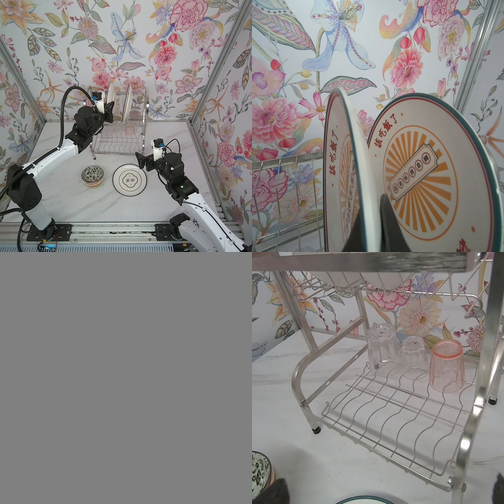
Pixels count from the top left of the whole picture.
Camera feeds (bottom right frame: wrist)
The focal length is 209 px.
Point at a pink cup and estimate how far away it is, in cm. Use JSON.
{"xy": [448, 366], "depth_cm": 38.2}
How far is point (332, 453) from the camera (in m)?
0.41
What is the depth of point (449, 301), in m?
0.56
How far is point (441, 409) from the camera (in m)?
0.45
